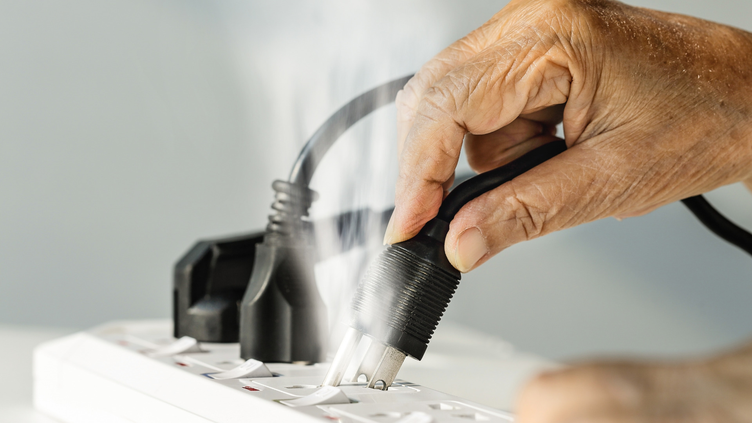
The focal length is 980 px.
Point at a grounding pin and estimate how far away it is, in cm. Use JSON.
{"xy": [342, 357], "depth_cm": 31.7}
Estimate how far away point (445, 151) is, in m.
0.33
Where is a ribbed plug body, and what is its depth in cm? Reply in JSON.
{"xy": [406, 292], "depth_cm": 30.5}
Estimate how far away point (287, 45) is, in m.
0.45
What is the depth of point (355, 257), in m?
0.43
